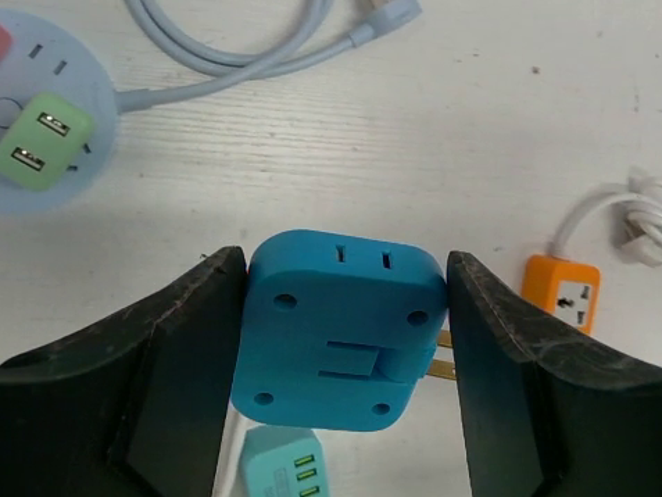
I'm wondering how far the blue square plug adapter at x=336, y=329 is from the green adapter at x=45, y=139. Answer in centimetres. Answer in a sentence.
A straight line from the green adapter at x=45, y=139 to the blue square plug adapter at x=336, y=329 would be 16.7cm long.
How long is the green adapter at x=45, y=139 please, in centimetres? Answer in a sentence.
At full length, the green adapter at x=45, y=139 measures close to 4.0cm.
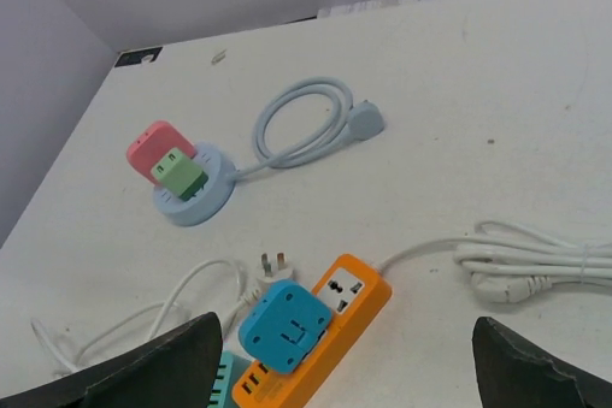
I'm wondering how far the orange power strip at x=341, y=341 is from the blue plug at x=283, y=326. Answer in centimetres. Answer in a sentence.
A straight line from the blue plug to the orange power strip would be 5.5cm long.
